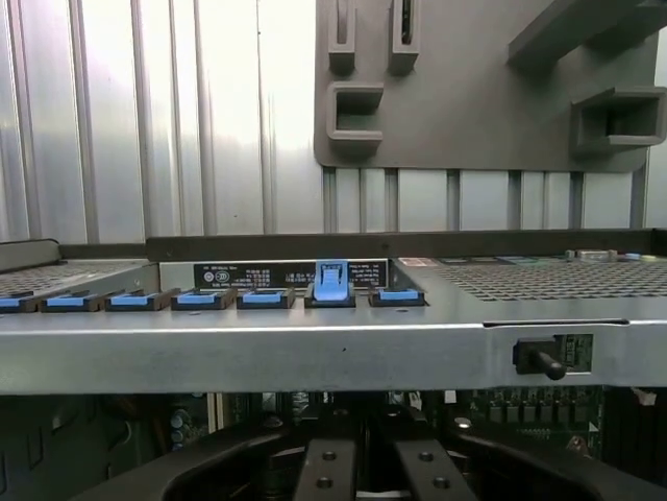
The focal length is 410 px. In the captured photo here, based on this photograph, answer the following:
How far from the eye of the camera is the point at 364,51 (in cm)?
25.1

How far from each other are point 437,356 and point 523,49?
0.212m

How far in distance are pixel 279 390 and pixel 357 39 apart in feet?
0.733

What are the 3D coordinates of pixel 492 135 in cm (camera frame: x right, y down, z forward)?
(10.0, -7.5, 25.5)

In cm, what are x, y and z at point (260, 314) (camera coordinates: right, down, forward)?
(-2.0, 1.7, 11.6)

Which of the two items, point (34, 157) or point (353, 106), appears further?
point (34, 157)

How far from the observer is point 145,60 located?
0.258 meters

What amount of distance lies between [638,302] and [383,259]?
144 millimetres

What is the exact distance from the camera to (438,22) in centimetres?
24.9

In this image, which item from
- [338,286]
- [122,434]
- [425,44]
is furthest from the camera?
[425,44]

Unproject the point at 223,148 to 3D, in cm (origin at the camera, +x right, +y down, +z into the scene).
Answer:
(-6.9, -6.8, 26.1)

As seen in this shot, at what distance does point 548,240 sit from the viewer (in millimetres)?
249

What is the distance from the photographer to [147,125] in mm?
261

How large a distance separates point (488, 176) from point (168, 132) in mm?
207

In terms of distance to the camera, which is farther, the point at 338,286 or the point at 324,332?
the point at 338,286

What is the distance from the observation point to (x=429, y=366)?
10.2 cm

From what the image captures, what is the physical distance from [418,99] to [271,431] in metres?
0.219

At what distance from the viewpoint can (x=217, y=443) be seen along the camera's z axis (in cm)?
9.2

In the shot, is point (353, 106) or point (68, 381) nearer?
point (68, 381)

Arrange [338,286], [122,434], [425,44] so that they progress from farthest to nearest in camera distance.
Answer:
[425,44] → [122,434] → [338,286]

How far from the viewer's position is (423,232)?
252 millimetres

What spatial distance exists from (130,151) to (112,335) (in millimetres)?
196

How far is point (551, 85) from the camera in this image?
251 millimetres
